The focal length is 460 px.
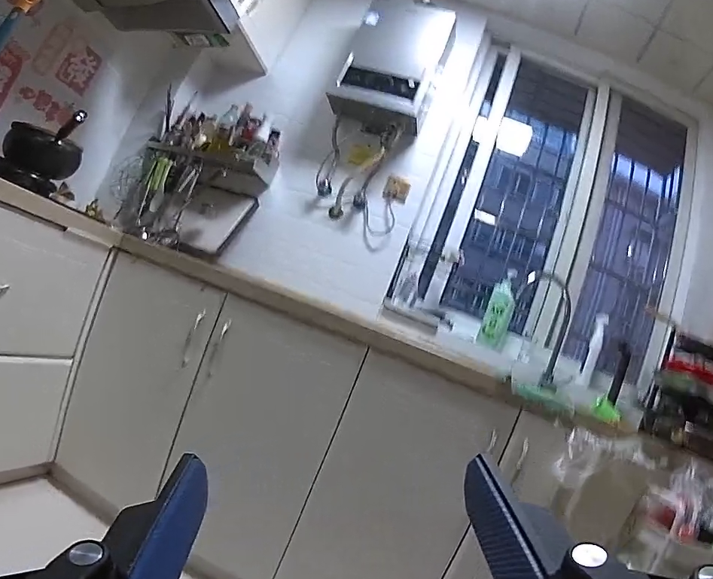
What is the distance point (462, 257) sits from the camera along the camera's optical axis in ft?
5.806

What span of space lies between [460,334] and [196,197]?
3.725 ft

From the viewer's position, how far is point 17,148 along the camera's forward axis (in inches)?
39.93

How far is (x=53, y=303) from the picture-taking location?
1.034 meters

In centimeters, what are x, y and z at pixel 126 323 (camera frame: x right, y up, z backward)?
(-64.0, -8.2, -118.0)

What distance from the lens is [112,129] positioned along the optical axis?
166.3 cm

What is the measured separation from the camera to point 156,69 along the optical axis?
1761 millimetres

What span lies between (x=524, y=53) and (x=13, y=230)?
2.170 metres

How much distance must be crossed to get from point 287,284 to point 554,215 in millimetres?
1118

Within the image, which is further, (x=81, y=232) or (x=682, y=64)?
(x=682, y=64)

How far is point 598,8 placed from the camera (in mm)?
1520

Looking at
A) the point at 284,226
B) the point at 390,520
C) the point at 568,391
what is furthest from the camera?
the point at 284,226

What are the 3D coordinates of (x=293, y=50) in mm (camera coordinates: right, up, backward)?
(-270, 1093, -1903)

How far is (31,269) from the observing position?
36.43 inches

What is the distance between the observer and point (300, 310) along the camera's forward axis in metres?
1.117

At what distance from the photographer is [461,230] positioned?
5.798 ft

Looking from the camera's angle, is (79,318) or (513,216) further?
(513,216)

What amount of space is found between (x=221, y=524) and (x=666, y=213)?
213.8 cm

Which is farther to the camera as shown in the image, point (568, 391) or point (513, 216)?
point (513, 216)

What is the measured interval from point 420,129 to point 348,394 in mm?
1167

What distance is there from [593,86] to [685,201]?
68.8 centimetres

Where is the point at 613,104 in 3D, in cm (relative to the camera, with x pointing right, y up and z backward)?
(122.5, 91.7, -185.6)

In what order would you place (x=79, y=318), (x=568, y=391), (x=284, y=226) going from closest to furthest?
(x=79, y=318) → (x=568, y=391) → (x=284, y=226)
